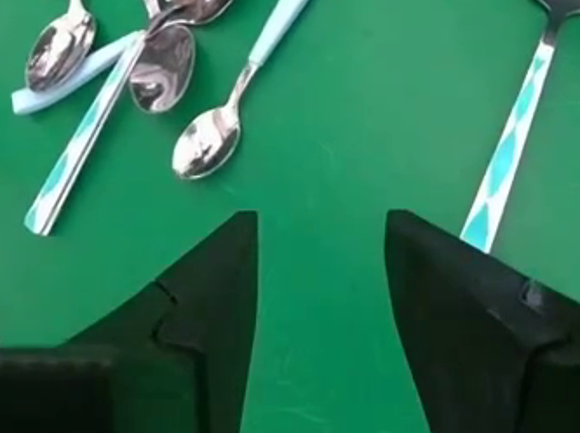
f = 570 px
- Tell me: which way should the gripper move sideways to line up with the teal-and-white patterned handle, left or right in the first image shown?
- Left.
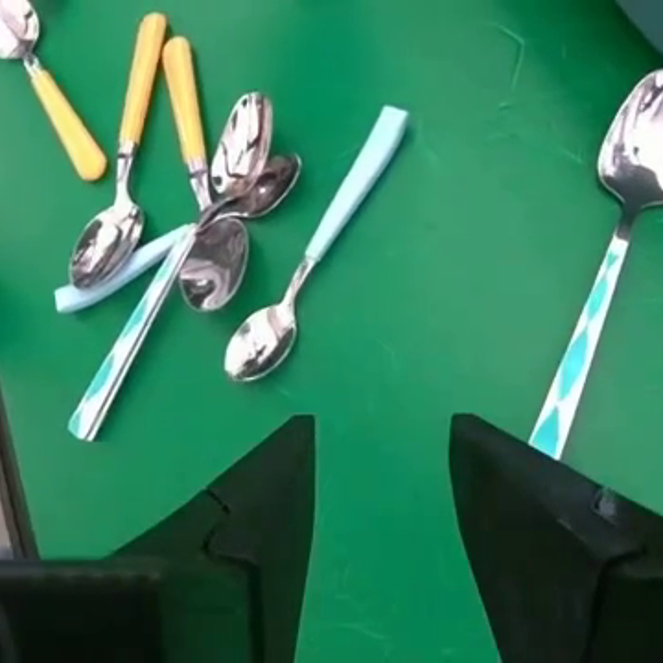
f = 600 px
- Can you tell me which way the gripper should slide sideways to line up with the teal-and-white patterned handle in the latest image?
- Left.
